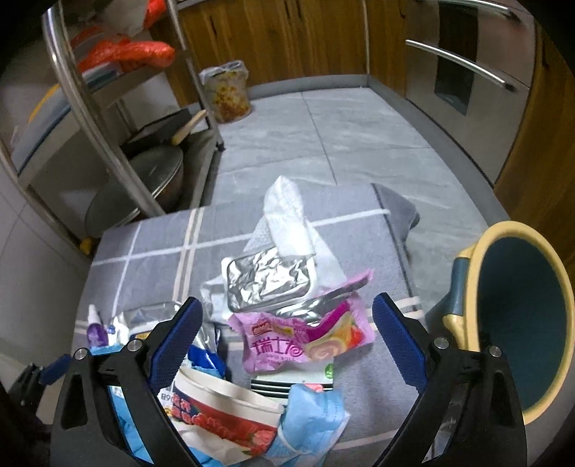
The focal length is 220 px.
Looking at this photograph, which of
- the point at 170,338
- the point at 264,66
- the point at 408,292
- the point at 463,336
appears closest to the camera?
the point at 170,338

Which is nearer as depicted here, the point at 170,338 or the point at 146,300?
the point at 170,338

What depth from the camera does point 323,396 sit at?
0.427 feet

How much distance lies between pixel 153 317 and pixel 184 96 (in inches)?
57.08

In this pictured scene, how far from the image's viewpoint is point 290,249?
204 mm

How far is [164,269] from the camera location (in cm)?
26.9

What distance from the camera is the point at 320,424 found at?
0.371 feet

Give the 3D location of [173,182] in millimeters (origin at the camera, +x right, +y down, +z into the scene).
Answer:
(-256, -121, 435)

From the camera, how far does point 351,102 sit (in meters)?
1.00

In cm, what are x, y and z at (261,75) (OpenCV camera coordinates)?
(-16.0, -97.1, 106.1)

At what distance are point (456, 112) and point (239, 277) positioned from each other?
787 millimetres

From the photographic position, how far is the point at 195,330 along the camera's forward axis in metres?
0.10

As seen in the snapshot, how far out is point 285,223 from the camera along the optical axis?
0.22 meters

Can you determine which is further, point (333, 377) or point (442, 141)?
point (442, 141)

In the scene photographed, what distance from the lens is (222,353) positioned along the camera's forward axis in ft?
0.65

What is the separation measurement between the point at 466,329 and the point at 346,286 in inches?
5.02

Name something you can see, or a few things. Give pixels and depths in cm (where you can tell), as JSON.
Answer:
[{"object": "mat", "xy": [158, 244], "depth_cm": 29.6}, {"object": "bin", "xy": [518, 323]}, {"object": "pink wrapper", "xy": [306, 340], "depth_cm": 13.6}, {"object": "blue mask", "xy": [313, 417], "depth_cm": 11.5}, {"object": "bottle", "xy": [95, 332]}, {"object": "rack", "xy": [90, 101]}]

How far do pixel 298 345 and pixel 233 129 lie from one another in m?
1.08
